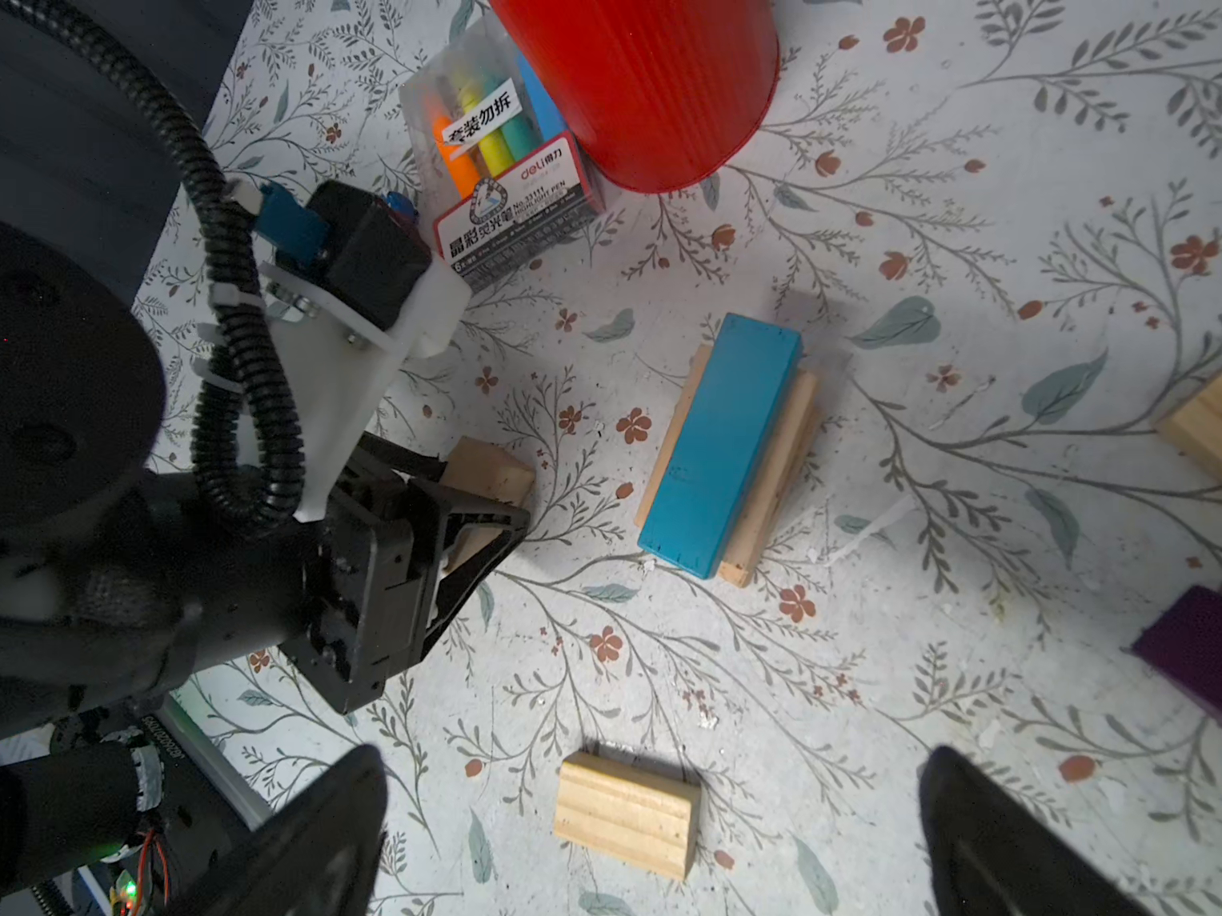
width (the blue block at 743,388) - 3.0 centimeters.
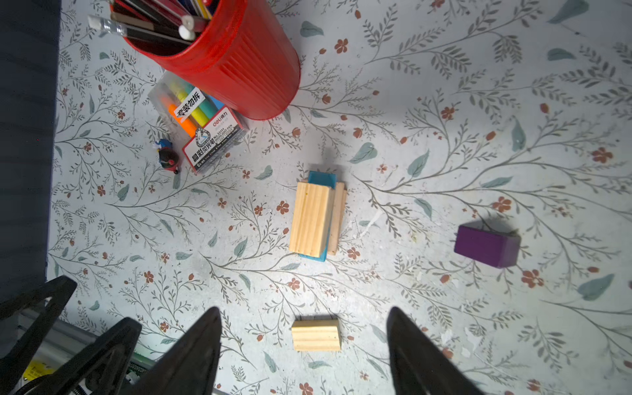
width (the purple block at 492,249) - 3.0 centimeters.
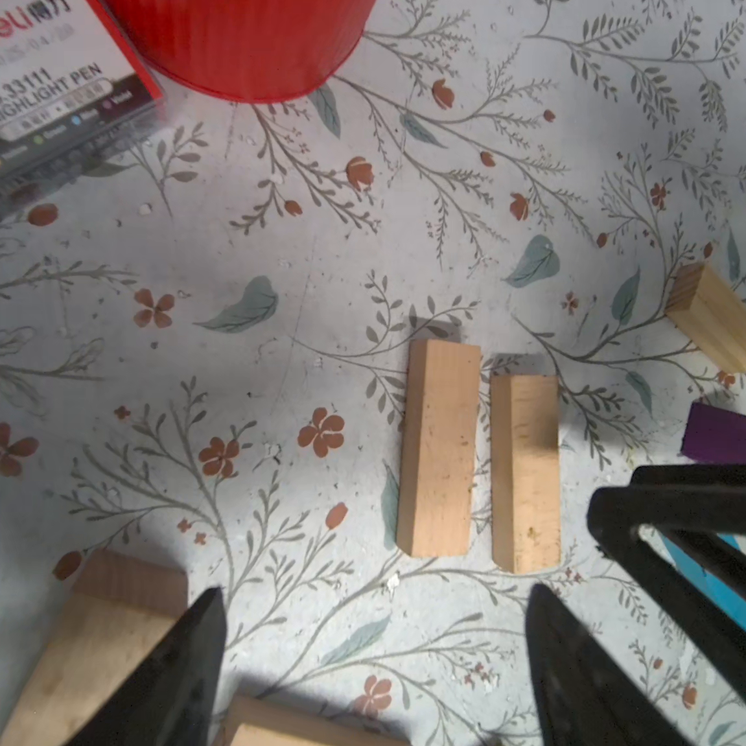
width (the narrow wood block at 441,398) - 2.8 centimeters.
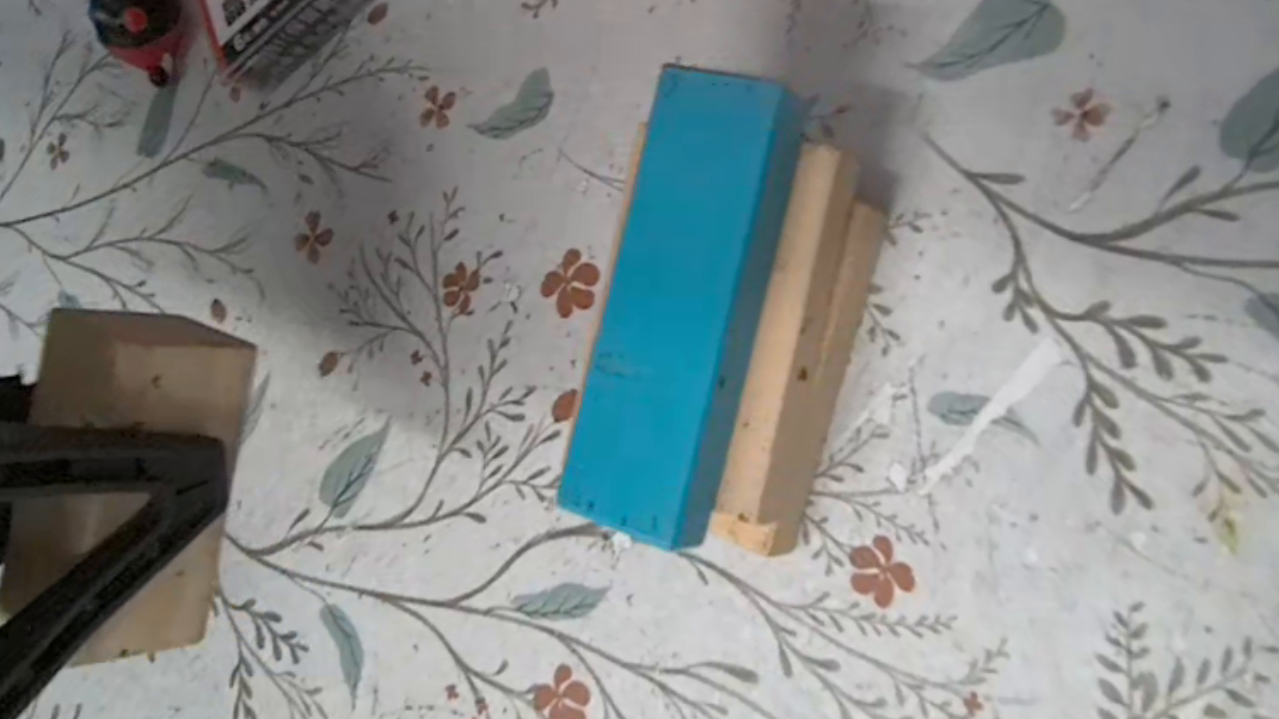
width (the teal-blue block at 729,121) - 3.2 centimeters.
